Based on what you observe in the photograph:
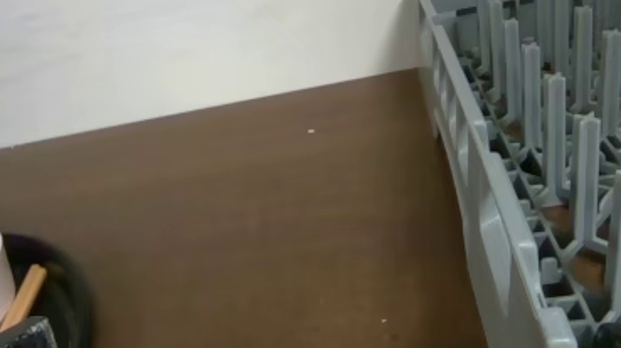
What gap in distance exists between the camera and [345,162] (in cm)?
47.2

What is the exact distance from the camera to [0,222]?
1.705 feet

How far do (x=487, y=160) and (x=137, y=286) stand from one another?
265mm

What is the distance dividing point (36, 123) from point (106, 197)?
0.220 metres

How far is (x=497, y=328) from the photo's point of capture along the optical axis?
25.6 cm

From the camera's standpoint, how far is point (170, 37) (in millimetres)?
595

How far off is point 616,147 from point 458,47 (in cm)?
20.4

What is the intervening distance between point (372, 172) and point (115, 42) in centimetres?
34.0

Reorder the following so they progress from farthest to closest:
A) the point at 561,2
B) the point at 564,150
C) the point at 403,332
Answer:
1. the point at 561,2
2. the point at 564,150
3. the point at 403,332

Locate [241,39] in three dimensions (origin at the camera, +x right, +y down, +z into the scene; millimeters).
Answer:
(-75, -148, 593)

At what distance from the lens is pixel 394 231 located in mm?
382

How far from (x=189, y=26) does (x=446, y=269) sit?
39.5 centimetres

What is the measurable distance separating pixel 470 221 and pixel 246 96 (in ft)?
1.251

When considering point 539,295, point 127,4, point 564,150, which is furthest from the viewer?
point 127,4

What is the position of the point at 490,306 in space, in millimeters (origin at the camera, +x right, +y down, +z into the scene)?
(87, 64, 266)

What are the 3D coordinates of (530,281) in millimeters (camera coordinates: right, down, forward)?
(79, 38, 196)

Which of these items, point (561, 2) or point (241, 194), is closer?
point (241, 194)

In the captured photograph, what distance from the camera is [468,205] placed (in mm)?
307

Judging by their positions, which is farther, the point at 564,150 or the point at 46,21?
the point at 46,21

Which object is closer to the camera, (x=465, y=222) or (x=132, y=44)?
(x=465, y=222)

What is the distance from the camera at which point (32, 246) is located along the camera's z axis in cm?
44.2

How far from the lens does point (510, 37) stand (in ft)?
1.474

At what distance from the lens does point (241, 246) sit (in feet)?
1.333
